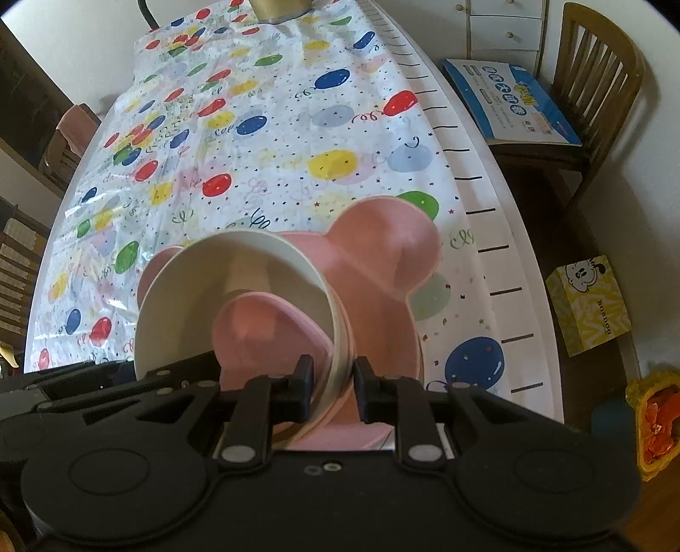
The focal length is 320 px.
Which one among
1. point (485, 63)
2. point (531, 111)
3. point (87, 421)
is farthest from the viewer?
point (485, 63)

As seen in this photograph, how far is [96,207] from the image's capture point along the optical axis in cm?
42.9

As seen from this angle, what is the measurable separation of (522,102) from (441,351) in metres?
0.835

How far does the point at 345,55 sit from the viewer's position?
397mm

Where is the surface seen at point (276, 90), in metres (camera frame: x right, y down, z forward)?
(-0.086, -0.297, 0.400)

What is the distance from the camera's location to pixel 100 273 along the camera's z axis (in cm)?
35.7

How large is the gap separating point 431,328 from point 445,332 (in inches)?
0.45

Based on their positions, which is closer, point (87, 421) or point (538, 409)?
point (87, 421)

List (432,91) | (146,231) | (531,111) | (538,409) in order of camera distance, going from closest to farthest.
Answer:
1. (538,409)
2. (432,91)
3. (146,231)
4. (531,111)

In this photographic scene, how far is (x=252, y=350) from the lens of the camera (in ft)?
0.509

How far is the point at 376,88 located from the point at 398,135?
109 mm

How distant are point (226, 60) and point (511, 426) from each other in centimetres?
73.2

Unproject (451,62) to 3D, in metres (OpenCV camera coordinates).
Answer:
(0.369, -0.712, 0.755)

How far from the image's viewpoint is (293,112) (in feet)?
1.199

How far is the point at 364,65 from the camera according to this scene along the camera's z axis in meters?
0.374

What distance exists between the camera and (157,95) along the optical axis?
1.770ft

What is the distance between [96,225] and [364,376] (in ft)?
1.694

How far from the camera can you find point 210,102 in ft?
1.441

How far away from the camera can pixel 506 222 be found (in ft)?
0.795

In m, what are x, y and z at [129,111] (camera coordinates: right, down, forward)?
(-0.500, -0.434, 0.563)

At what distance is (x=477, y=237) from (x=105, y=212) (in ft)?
1.725

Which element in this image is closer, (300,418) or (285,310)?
(300,418)

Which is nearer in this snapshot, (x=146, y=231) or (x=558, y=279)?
(x=146, y=231)
